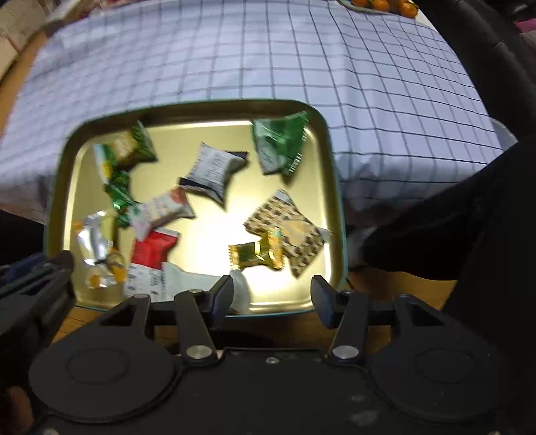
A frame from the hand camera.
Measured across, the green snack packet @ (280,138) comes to 4.7 cm.
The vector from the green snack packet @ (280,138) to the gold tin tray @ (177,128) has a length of 11.8 cm.
